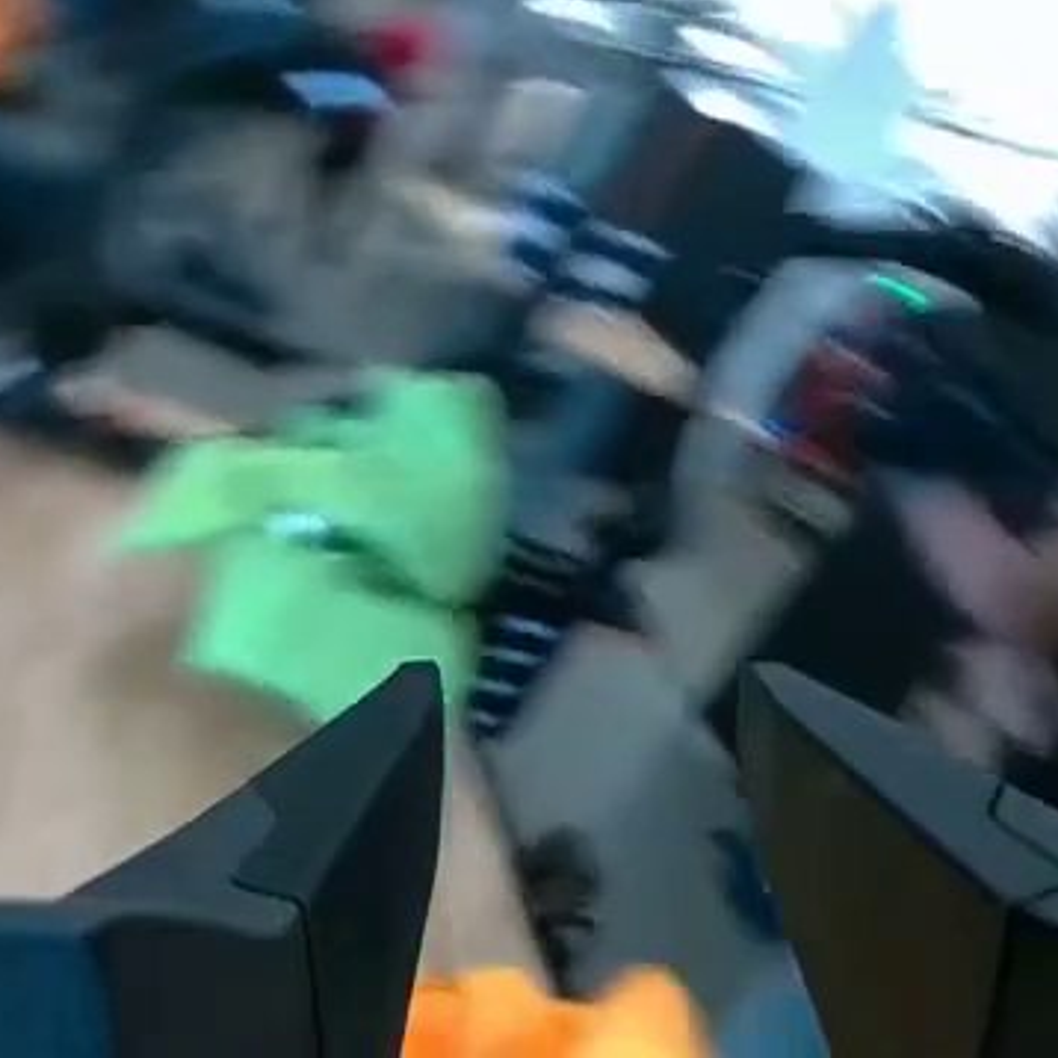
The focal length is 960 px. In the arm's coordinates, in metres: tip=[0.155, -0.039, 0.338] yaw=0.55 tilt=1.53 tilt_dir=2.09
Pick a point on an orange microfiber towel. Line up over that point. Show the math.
Orange microfiber towel: at (483, 1015)
Where the gripper would land: below the image
Offset right in the image ~ 0.133 m
Offset up in the image ~ 0.195 m
Image right, in the arm's axes = (cos(yaw), sin(yaw)) = (cos(0.55), sin(0.55)) = (0.853, 0.523)
Image up, in the arm's axes = (-sin(yaw), cos(yaw)) = (-0.523, 0.853)
Move = offset right * image right + offset up * image up = 0.133 * (0.853, 0.523) + 0.195 * (-0.523, 0.853) = (0.011, 0.236) m
Target = tip + move = (0.155, -0.039) + (0.011, 0.236) = (0.166, 0.197) m
Length of the move = sqrt(0.011**2 + 0.236**2) = 0.236 m
Lined up to begin with (within 0.02 m)? 0.236 >= 0.02, so no
